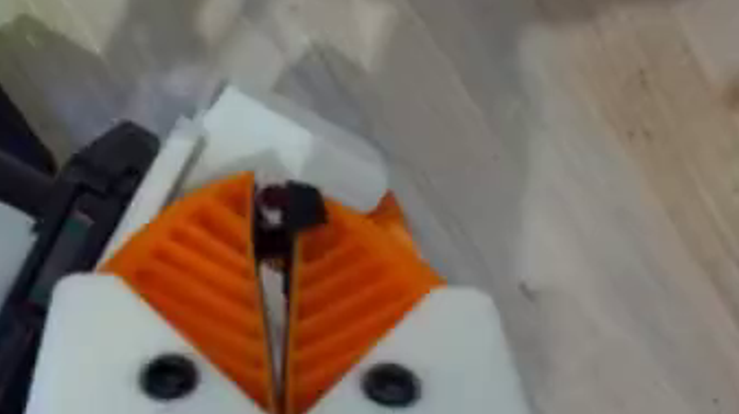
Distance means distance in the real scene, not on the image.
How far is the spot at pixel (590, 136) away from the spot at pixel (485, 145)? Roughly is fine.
Looks like 5 centimetres.
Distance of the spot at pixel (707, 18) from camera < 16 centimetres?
No.
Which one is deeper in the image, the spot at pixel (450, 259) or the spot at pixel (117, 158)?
The spot at pixel (450, 259) sits farther back.
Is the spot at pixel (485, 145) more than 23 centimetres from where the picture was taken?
Yes.
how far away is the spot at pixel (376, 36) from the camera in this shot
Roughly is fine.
38 centimetres, roughly.
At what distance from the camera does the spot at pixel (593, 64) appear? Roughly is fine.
That's 38 centimetres.
